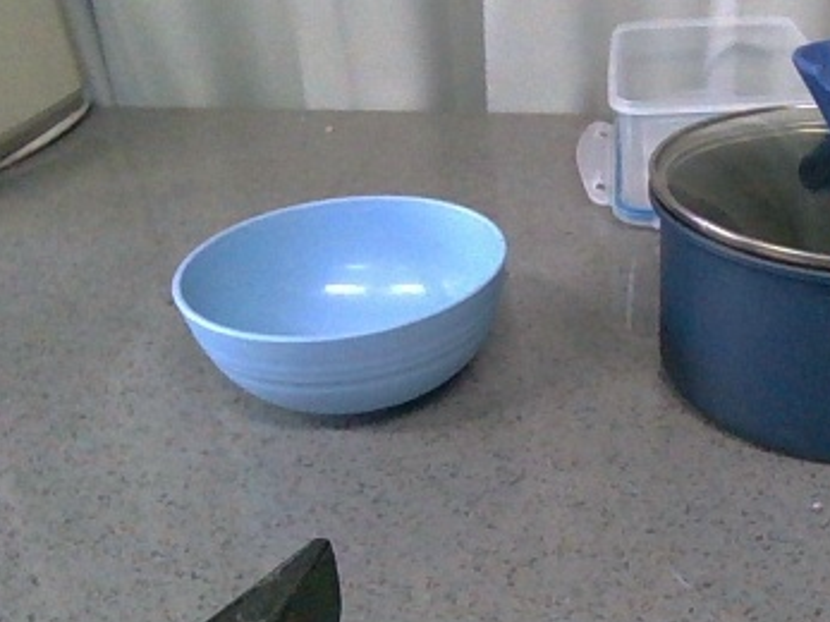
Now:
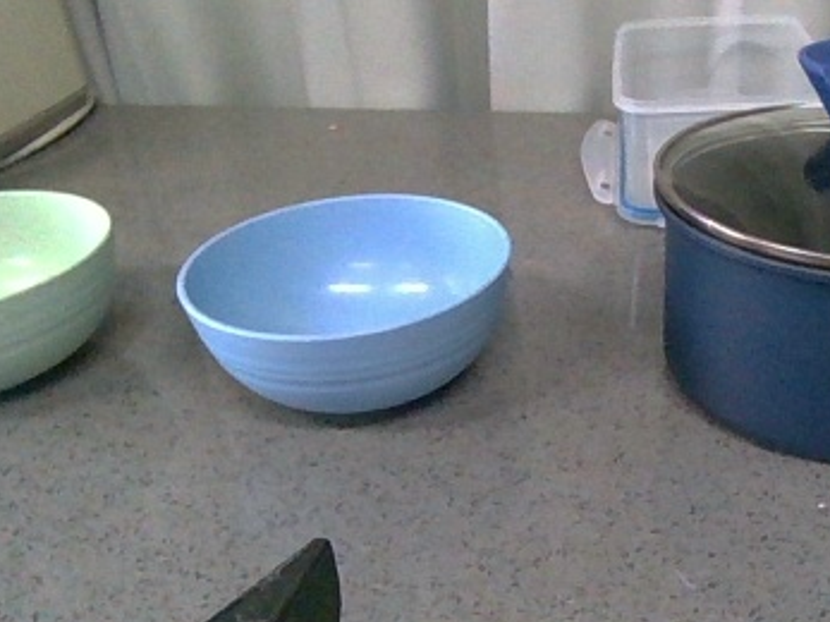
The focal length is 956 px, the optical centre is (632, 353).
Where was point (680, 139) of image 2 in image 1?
[675, 140]
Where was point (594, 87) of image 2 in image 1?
[590, 88]
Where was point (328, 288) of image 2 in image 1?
[324, 289]
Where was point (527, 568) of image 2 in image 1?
[522, 568]
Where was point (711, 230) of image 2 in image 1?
[706, 231]
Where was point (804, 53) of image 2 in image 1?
[799, 54]
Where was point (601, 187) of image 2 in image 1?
[597, 188]
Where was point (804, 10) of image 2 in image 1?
[800, 11]
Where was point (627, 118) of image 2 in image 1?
[623, 119]
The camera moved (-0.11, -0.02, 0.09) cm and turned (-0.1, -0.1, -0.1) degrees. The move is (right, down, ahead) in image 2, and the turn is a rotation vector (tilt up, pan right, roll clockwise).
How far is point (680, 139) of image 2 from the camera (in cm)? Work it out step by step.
Same point in image 1: (675, 140)
Lens distortion: small
With the camera's turn undone = (675, 140) rotated by (0.1, 0.1, 0.1) degrees = (677, 138)
Shift in x = 677 - 680 = -3 px, too small to triangulate
Estimated depth ≈ 41.3 cm
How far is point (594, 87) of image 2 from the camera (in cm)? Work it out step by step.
Same point in image 1: (590, 88)
Lens distortion: small
With the camera's turn undone = (590, 88) rotated by (0.1, 0.1, 0.1) degrees = (592, 86)
Shift in x = 592 - 594 = -2 px, too small to triangulate
Estimated depth ≈ 75.0 cm
